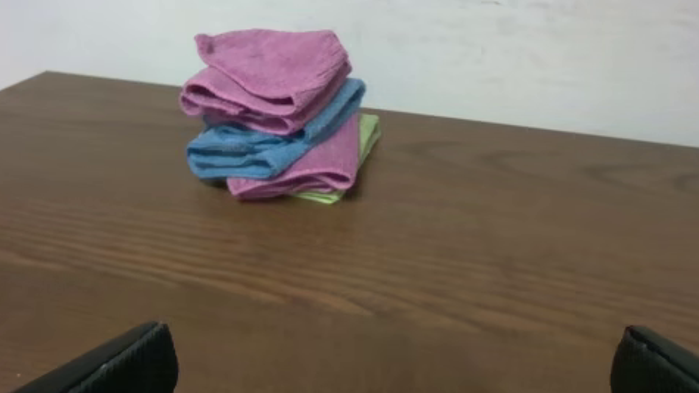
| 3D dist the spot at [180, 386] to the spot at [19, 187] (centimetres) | 29 |
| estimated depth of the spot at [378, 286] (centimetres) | 35 |
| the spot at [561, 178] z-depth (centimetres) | 49 |
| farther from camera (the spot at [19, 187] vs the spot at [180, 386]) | spot at [19, 187] |
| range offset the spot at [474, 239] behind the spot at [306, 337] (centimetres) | 9 |
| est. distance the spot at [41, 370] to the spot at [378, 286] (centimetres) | 21 |
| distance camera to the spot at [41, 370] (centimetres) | 29 |
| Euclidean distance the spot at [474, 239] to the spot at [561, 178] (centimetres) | 16 |
